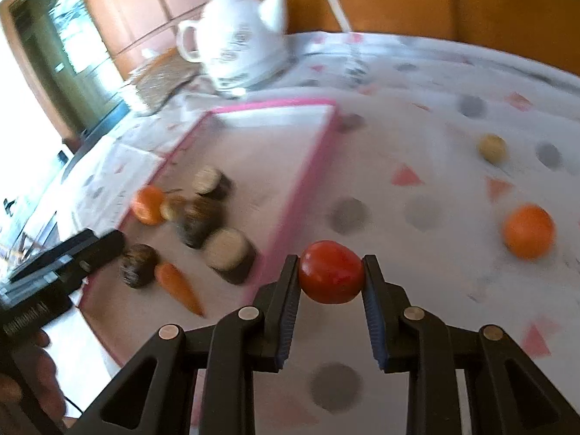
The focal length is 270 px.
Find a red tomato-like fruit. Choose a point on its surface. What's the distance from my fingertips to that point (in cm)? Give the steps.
Where the fingertips would meet: at (331, 263), depth ≈ 12.9 cm
Red tomato-like fruit: at (332, 272), depth ≈ 10.2 cm
Ahead = object depth − fingertip depth = 10.2 − 12.9 = -2.7 cm
Right of the fingertips ≈ 0.0 cm
Down from the fingertips ≈ -0.4 cm
Distance = √(ahead² + right² + down²) = √((-2.7)² + 0.0² + (-0.4)²) = 2.7 cm
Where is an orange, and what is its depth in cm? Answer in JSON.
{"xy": [530, 228], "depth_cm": 13.7}
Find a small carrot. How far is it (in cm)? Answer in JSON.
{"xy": [168, 275], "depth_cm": 17.5}
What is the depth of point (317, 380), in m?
0.13
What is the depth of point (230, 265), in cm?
16.1
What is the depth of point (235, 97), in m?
0.40
